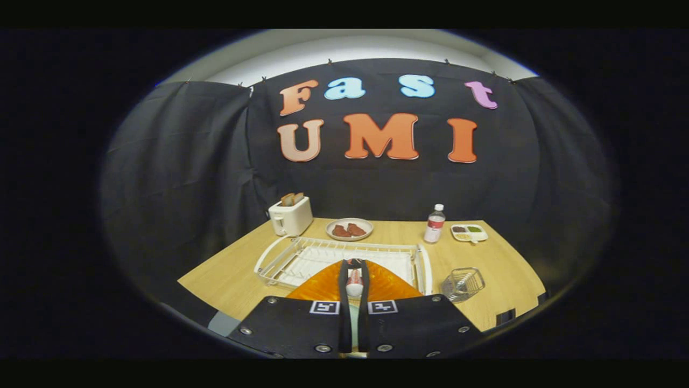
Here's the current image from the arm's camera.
<question>Can you tell me which is farther away, the surface at (482, 204) or the orange plate seen at (323, 285)?</question>
<answer>surface at (482, 204)</answer>
<question>I need to know: is the bottle seen at (435, 223) nearer the camera than the toaster seen at (291, 216) is?</question>
<answer>Yes.</answer>
<question>So how much further back is the white dish rack seen at (302, 258) than the surface at (247, 282), then? In cm, please. Digits only.</question>
<answer>13.2</answer>
<question>Calculate the distance from the orange plate seen at (323, 285) to the bottle seen at (435, 223). In cm, please. Digits only.</question>
<answer>56.9</answer>
<question>Need depth of the surface at (363, 171) from the camera. In cm, please. Digits only.</question>
<answer>84.9</answer>
<question>From where the camera sits, does the surface at (323, 317) lie nearer than the small divided tray seen at (469, 232)?</question>
<answer>Yes.</answer>
